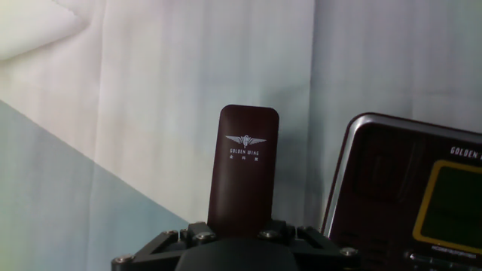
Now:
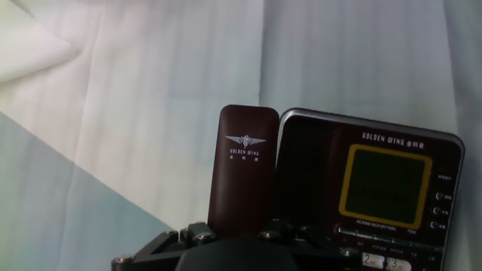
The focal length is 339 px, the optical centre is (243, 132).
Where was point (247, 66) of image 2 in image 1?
[300, 45]
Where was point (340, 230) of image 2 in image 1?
[413, 257]
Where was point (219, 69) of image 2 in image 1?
[266, 46]
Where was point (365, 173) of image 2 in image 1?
[448, 195]
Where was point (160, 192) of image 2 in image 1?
[189, 189]
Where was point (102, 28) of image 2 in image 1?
out of view
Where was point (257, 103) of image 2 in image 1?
[310, 92]
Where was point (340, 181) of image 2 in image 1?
[417, 201]
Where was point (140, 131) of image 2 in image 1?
[166, 114]
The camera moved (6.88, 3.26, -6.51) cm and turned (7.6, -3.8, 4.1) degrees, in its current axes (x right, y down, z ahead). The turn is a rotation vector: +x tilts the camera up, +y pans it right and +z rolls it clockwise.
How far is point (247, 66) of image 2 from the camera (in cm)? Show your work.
Match in image 1: (300, 45)
Lens distortion: small
Without the rotation = (300, 45) rotated by (-7.6, 3.8, -4.1) degrees = (317, 86)
Shift in x = 317 - 247 = 70 px
Pixels from centre = 317 - 243 = 74 px
Depth = (focal length * move right - pixels from centre * move ahead) / shift = (339 * 6.88 - 74 * (-6.51)) / 70 = (2332.32 - (-481.74)) / 70 = 2814.06 / 70 = 40.2 cm
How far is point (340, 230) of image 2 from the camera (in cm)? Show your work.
Match in image 1: (413, 257)
Lens distortion: small
Without the rotation = (413, 257) rotated by (-7.6, 3.8, -4.1) degrees = (465, 302)
Shift in x = 465 - 340 = 125 px
Pixels from centre = 465 - 243 = 222 px
Depth = (focal length * move right - pixels from centre * move ahead) / shift = (339 * 6.88 - 222 * (-6.51)) / 125 = (2332.32 - (-1445.22)) / 125 = 3777.54 / 125 = 30.2 cm
